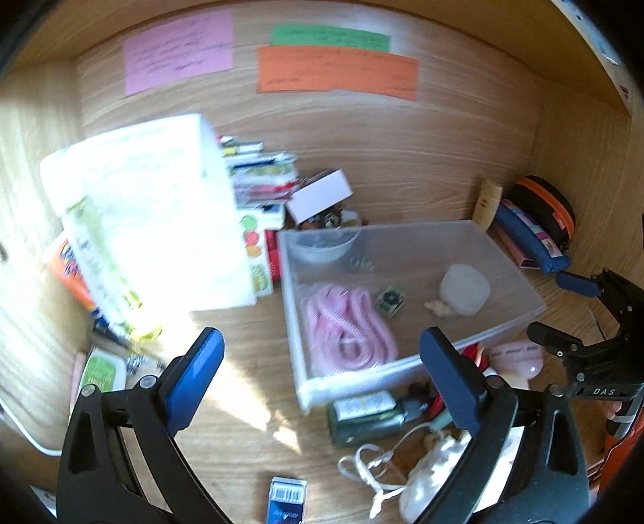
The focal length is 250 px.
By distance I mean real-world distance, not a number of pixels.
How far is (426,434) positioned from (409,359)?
9.2 cm

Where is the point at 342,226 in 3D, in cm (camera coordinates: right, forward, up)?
(2.5, 29.9, 4.2)

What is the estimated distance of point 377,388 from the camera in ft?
0.57

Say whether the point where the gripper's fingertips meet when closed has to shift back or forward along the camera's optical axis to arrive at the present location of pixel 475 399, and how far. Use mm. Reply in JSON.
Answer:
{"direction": "back", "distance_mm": 75}

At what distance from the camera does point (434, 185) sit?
374mm

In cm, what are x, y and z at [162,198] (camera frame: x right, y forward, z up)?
(-10.6, 13.8, 4.2)

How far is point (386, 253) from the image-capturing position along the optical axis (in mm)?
299

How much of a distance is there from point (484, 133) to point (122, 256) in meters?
0.55

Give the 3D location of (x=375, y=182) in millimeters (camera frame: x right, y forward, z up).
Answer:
(80, 352, 116)

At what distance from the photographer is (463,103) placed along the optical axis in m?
0.28

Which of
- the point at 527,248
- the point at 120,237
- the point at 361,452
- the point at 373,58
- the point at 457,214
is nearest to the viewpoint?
the point at 361,452

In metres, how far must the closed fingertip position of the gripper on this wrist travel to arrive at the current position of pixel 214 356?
0.06

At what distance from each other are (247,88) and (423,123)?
0.25 metres

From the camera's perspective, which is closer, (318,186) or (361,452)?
(361,452)

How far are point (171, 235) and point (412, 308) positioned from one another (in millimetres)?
268

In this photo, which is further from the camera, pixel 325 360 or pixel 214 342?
pixel 325 360

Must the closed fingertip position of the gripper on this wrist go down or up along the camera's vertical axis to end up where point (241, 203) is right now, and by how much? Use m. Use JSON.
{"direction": "up", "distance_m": 0.086}

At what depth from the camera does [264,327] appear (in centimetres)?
25.5

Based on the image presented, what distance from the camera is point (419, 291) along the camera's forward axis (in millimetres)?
293

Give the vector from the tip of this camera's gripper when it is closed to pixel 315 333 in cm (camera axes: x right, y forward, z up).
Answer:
(-0.5, 8.7, -3.1)

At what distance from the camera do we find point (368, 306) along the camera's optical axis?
24.8 cm

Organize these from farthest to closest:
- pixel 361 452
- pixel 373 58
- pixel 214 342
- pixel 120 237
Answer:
1. pixel 373 58
2. pixel 120 237
3. pixel 361 452
4. pixel 214 342

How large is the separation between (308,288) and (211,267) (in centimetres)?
10.3

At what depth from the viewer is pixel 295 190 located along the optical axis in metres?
0.27

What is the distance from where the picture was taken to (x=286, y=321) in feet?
0.86

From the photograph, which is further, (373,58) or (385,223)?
(385,223)

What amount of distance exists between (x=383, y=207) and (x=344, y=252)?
13.9 cm
